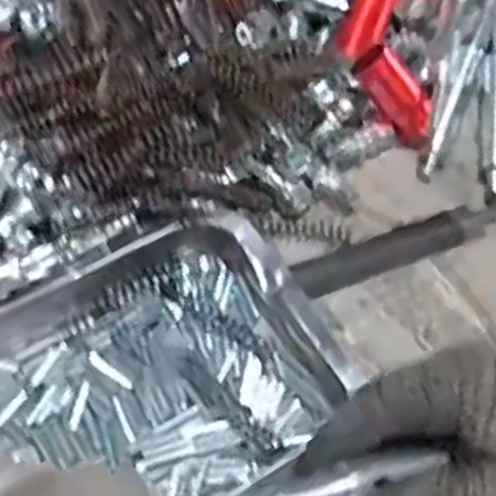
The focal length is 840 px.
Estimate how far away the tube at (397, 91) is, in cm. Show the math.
Endpoints: (361, 57), (428, 140)
Physical span ≈ 6.9 cm
Apparent span = sqrt((428 - 361)^2 + (140 - 57)^2) = 107 px
Distance from the camera = focal length * physical span / apparent span = 840 * 6.9 / 107 = 54.2 cm
